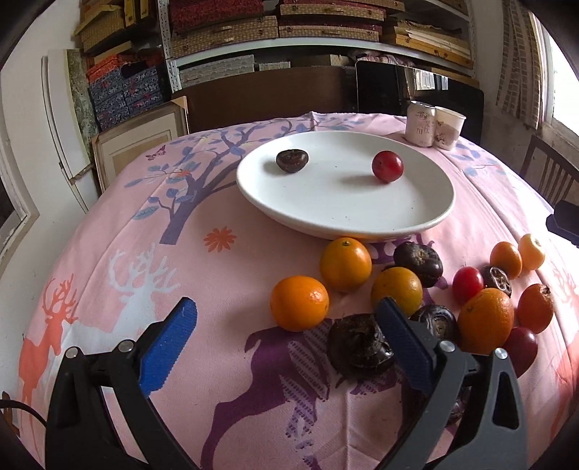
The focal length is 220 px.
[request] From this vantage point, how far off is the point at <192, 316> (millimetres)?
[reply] About 103 mm from the camera.
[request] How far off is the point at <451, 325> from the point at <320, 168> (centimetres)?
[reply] It's about 24.4 cm.
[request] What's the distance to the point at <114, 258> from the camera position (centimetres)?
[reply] 19.6 cm, roughly.
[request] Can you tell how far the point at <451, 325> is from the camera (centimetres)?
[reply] 10.6 cm.
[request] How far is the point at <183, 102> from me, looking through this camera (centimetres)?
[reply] I'd estimate 85.6 cm.
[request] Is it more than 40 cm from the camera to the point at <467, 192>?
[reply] no
